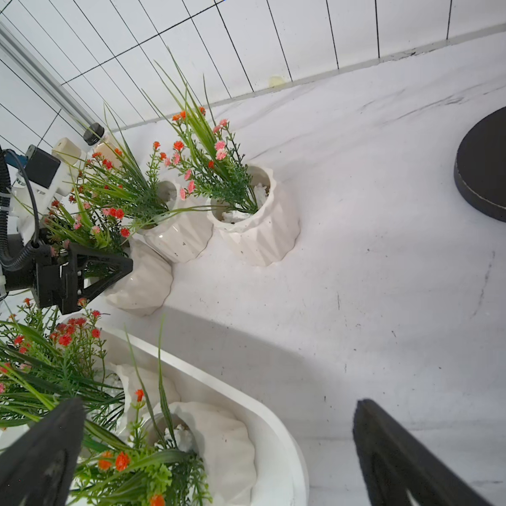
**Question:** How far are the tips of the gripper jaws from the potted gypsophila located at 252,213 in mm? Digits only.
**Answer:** 229

